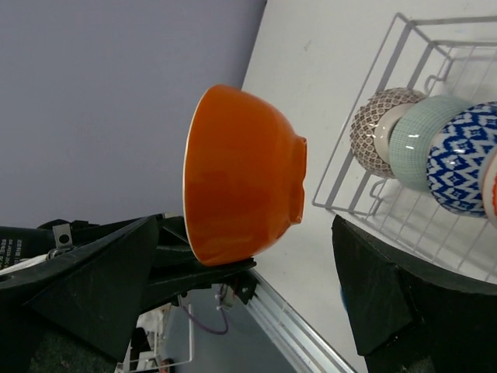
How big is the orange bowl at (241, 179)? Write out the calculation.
True size ≈ 9.8 cm
Edge pixels: (239, 260), (249, 94)
Size in pixels = √((249 - 239)² + (260 - 94)²) = 166 px
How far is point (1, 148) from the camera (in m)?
0.705
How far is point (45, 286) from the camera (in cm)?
7.1
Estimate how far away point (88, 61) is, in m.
0.739
